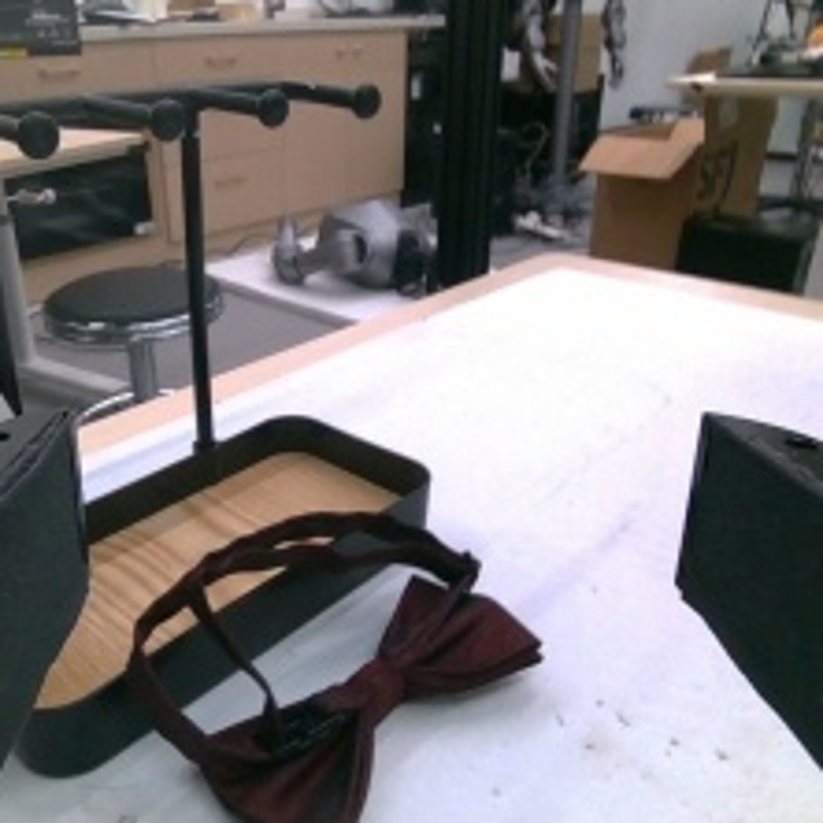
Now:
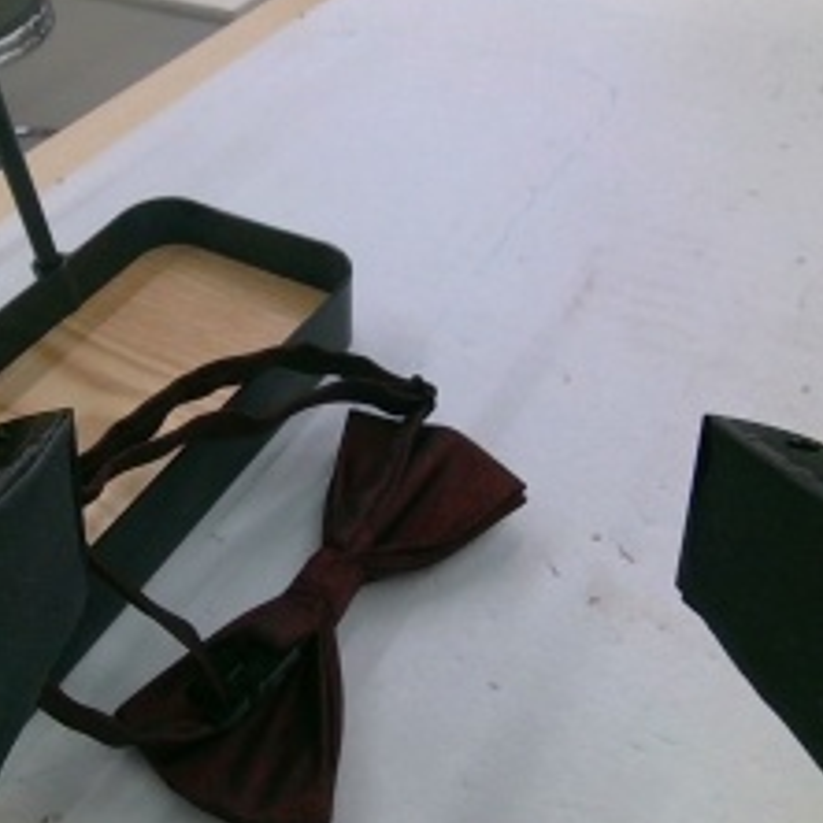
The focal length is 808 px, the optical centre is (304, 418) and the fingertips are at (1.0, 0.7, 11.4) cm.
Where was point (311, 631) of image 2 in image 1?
[355, 707]
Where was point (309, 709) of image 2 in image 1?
[344, 766]
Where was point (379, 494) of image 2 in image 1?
[424, 630]
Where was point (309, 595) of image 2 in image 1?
[358, 687]
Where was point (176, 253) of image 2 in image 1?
[298, 458]
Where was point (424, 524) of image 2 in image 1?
[457, 660]
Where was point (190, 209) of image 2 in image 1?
[317, 427]
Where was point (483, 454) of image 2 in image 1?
[512, 618]
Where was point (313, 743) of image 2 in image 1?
[343, 789]
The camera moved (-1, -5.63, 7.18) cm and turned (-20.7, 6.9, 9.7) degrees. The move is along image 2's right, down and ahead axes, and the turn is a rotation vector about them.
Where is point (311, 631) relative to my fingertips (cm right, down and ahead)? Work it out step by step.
Same point in image 1: (355, 707)
Lens distortion: small
With the camera's turn undone = (355, 707) rotated by (20.7, -6.9, -9.7) degrees = (278, 401)
Parallax in y = 401 - 631 = -230 px
Pixels from centre = 401 - 418 = -17 px
Depth = (focal length · move down - pixels from centre · move ahead) / parallax = (808 · (-5.63) - (-17) · 7.18) / (-230) = (-4549.04 - (-122.06)) / (-230) = -4426.98 / (-230) = 19.2 cm
Right of the camera = (x - centre x) · depth / focal length = (311 - 304) · 19.2 / 808 = 0.2 cm
Down from the camera = (y - centre y) · depth / focal length = (631 - 418) · 19.2 / 808 = 5.1 cm
Offset = (right, down, depth) - fingertips = (0.2, 5.1, 19.2) - (1.0, 0.7, 11.4) = (-0.8, 4.4, 7.8) cm
Between the fingers? no
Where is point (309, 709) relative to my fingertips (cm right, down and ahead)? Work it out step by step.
Same point in image 1: (344, 766)
Lens distortion: small
With the camera's turn undone = (344, 766) rotated by (20.7, -6.9, -9.7) degrees = (276, 453)
Parallax in y = 453 - 709 = -256 px
Pixels from centre = 453 - 418 = 35 px
Depth = (focal length · move down - pixels from centre · move ahead) / parallax = (808 · (-5.63) - 35 · 7.18) / (-256) = (-4549.04 - 251.3) / (-256) = -4800.34 / (-256) = 18.8 cm
Right of the camera = (x - centre x) · depth / focal length = (309 - 304) · 18.8 / 808 = 0.1 cm
Down from the camera = (y - centre y) · depth / focal length = (709 - 418) · 18.8 / 808 = 6.8 cm
Offset = (right, down, depth) - fingertips = (0.1, 6.8, 18.8) - (1.0, 0.7, 11.4) = (-0.9, 6.1, 7.4) cm
Between the fingers? no
